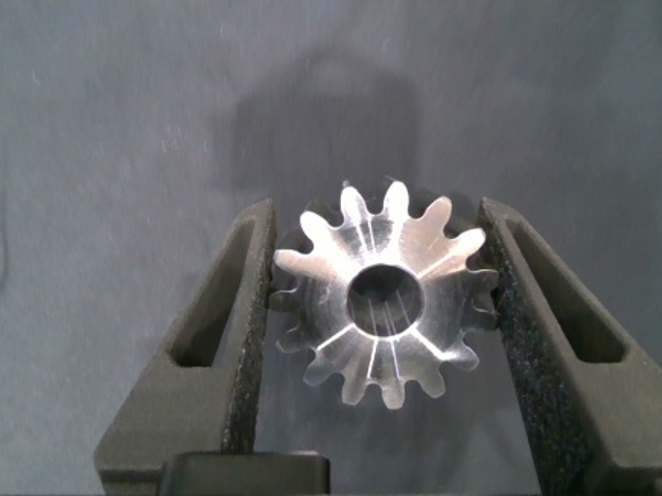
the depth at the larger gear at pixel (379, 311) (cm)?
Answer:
11.0 cm
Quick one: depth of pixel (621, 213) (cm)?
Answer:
15.4 cm
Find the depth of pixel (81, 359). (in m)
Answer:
0.163 m
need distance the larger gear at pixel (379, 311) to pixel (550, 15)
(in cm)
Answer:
10.1 cm
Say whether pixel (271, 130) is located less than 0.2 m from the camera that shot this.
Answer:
Yes
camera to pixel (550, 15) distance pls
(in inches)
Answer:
5.5 in
